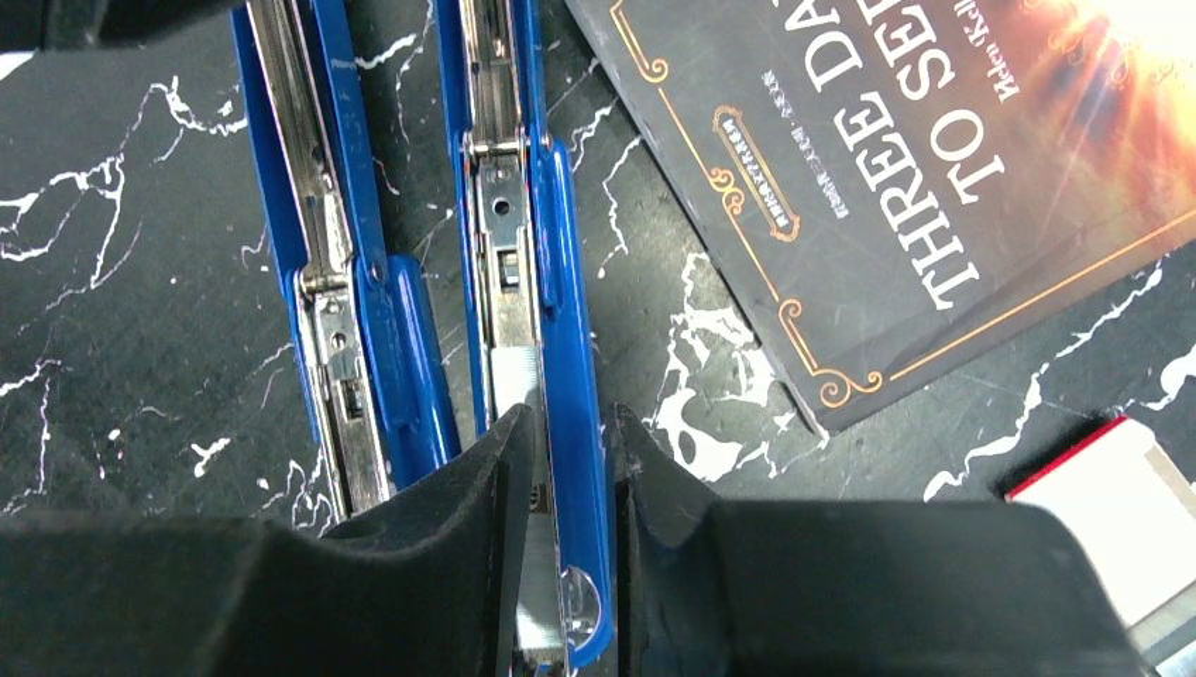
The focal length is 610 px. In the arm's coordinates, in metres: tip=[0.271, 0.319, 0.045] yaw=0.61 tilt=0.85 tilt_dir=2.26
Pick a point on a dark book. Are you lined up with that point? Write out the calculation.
Dark book: pixel (928, 158)
Going straight down, the gripper lands at: (575, 407)
Gap right in the image ≈ 0.093 m
Gap up in the image ≈ 0.065 m
Image right, in the arm's axes = (cos(yaw), sin(yaw)) = (cos(0.61), sin(0.61)) = (0.820, 0.573)
Image up, in the arm's axes = (-sin(yaw), cos(yaw)) = (-0.573, 0.820)
Move = gap right × image right + gap up × image up = 0.093 × (0.820, 0.573) + 0.065 × (-0.573, 0.820) = (0.039, 0.107) m
Target = tip + move = (0.271, 0.319) + (0.039, 0.107) = (0.310, 0.426) m
Distance to move = √(0.039² + 0.107²) = 0.114 m
Lined up (within 0.02 m)? 0.114 ≥ 0.02, so no
